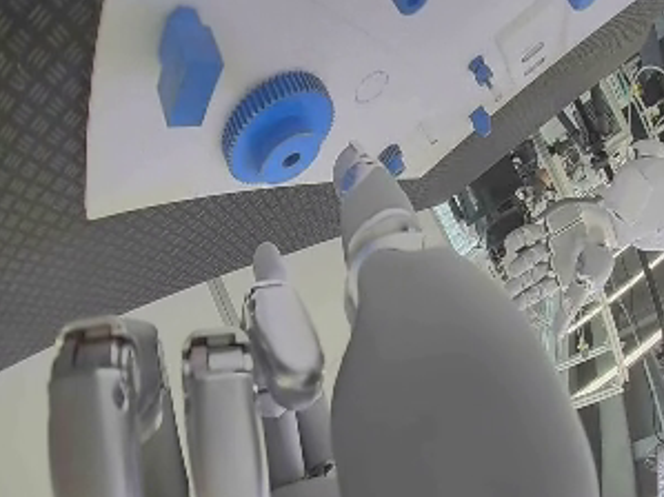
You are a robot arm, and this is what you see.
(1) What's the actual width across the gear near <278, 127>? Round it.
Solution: 5 cm.
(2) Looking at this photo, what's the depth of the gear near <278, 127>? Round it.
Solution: 12 cm.
